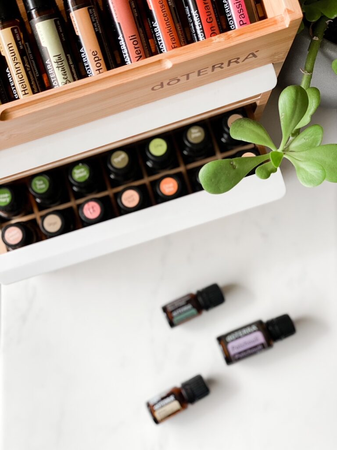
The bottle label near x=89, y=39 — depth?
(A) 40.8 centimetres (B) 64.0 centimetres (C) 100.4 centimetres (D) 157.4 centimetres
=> (A) 40.8 centimetres
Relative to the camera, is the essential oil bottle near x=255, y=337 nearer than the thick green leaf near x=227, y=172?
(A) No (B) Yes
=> (A) No
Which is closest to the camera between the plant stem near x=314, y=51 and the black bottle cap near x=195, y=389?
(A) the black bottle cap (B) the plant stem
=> (B) the plant stem
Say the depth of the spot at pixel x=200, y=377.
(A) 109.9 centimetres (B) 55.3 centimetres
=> (B) 55.3 centimetres
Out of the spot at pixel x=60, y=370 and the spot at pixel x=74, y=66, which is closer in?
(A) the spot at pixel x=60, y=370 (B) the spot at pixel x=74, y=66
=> (B) the spot at pixel x=74, y=66
